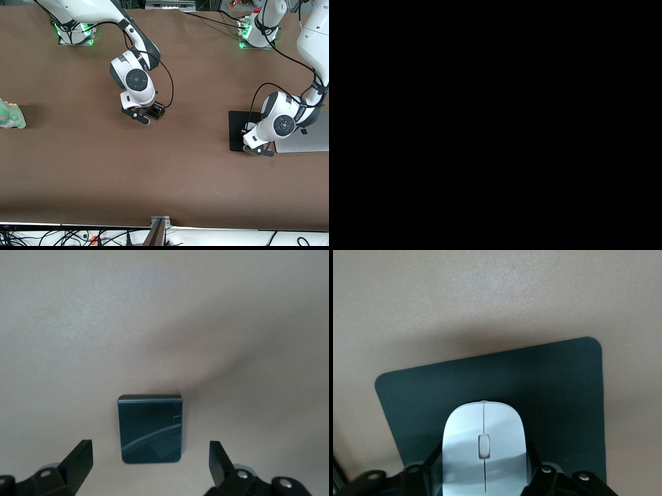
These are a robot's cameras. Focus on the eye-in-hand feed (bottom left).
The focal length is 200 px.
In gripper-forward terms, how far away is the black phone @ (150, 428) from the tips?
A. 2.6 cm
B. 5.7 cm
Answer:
B.
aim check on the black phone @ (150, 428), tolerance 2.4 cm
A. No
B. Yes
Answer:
B.
